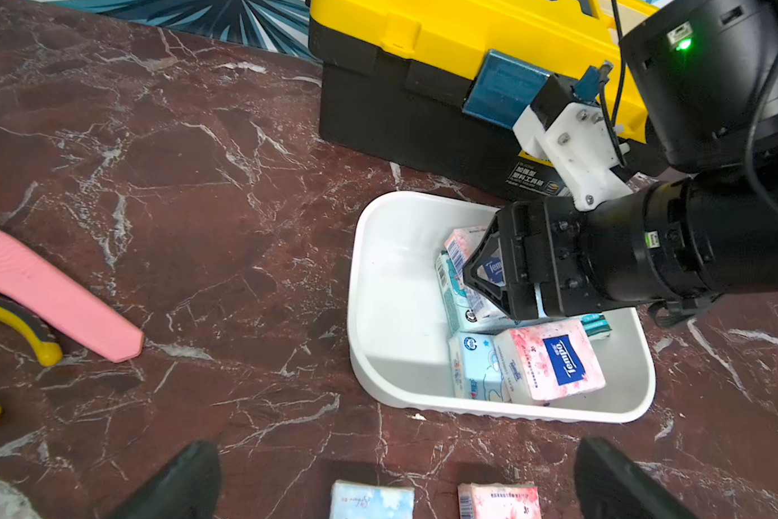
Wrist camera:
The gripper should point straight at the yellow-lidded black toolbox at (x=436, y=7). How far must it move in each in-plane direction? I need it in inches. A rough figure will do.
1in to the right, 4in up

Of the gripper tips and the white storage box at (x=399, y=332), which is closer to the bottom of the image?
the gripper tips

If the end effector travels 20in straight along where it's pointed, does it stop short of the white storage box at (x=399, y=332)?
nope

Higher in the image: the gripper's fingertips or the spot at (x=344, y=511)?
the gripper's fingertips

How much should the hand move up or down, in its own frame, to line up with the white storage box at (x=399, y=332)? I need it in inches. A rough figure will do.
5in down

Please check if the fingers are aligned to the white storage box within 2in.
nope

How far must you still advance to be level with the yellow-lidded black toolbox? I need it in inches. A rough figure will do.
~11in

